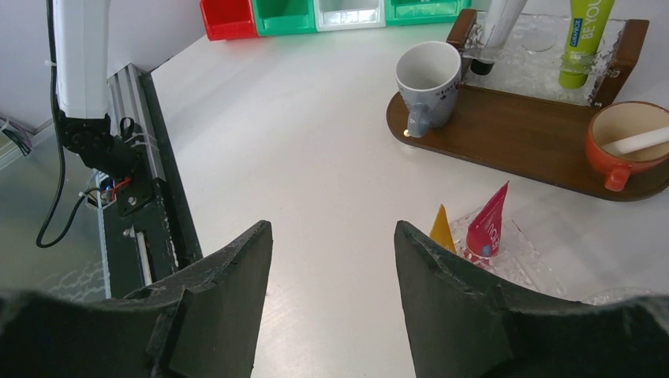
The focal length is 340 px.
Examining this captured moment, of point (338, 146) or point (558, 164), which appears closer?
point (558, 164)

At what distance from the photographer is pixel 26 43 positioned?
66.9 cm

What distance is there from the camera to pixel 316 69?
0.57 meters

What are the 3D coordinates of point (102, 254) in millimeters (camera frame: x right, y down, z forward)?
(-383, 107, 550)

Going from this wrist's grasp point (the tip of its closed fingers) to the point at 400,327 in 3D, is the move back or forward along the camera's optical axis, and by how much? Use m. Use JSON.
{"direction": "forward", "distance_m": 0.216}

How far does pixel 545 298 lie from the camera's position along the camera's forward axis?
0.07 m

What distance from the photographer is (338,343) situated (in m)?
0.38

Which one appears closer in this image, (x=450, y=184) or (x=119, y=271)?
(x=450, y=184)

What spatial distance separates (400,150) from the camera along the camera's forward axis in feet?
1.50

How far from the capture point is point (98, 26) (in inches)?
17.23

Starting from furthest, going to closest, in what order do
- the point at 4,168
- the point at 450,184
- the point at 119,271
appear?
the point at 4,168 > the point at 119,271 > the point at 450,184

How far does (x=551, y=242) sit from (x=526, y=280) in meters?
0.05

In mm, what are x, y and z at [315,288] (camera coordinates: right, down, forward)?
(-27, 121, 414)

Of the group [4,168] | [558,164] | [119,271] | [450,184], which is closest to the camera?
[558,164]

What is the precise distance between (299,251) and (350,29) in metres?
0.38

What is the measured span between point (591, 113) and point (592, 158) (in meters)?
0.08

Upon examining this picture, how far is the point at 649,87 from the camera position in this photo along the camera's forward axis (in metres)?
0.39

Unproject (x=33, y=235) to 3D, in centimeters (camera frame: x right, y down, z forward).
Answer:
(-57.2, 8.7, 63.3)

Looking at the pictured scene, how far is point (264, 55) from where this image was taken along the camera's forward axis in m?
0.64

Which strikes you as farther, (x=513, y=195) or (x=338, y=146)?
(x=338, y=146)

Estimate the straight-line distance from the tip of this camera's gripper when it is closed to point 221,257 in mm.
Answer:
60

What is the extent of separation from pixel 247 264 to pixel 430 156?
0.37 metres

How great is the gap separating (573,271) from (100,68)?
0.63m

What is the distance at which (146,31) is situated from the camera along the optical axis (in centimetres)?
74.6

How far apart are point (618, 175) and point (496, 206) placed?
0.13 m

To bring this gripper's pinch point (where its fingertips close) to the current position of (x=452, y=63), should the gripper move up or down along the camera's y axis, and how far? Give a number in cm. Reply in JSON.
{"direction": "up", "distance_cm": 15.2}

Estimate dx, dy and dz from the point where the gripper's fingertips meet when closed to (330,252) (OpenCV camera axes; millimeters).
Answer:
(-8, 63, 278)
